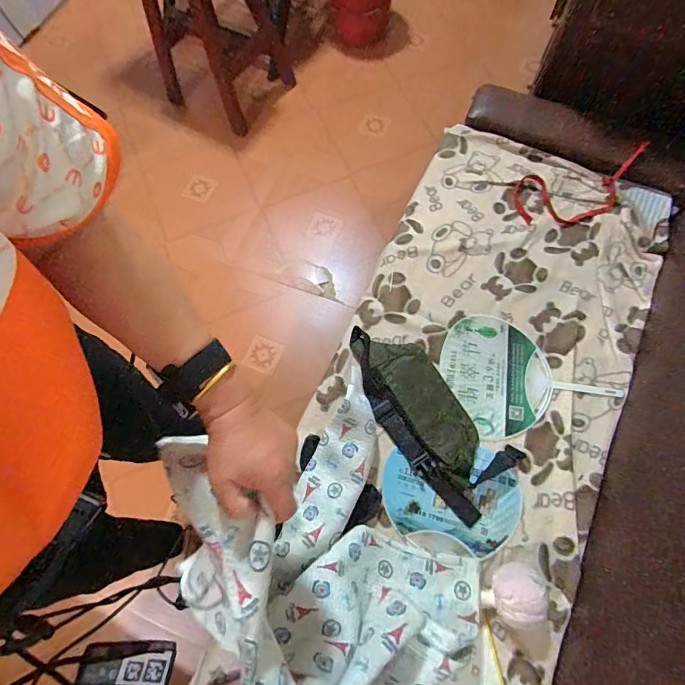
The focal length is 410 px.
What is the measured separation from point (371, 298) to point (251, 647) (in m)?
0.578

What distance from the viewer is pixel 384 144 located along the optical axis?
1611mm

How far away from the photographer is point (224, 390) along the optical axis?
0.379 meters

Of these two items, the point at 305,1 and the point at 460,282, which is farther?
the point at 305,1

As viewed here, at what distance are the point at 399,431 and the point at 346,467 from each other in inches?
4.69

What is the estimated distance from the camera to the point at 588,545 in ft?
2.225

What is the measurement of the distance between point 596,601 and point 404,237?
70.3cm

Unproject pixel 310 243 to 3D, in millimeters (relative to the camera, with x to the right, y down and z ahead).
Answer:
(-110, -337, 1410)

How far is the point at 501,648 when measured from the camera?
62.5cm

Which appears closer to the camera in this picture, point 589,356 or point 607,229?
point 589,356

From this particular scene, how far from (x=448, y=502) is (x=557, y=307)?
0.436m

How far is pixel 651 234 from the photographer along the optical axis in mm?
861

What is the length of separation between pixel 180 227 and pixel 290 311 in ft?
1.650

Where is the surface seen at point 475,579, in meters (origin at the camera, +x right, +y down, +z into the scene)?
(0.200, 0.356, 0.622)

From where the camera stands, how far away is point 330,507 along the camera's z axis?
0.639 metres

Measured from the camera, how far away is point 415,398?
73.2cm

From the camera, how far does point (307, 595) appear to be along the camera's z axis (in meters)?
0.564

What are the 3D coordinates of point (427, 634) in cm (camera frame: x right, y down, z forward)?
(11.7, 40.1, 56.9)

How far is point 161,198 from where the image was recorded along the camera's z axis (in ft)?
4.846

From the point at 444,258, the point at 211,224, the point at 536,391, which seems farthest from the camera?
the point at 211,224

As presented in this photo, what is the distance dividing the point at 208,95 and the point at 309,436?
1.561 m

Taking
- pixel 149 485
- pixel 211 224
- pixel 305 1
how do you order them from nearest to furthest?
pixel 149 485
pixel 211 224
pixel 305 1

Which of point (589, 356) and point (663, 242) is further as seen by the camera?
point (663, 242)
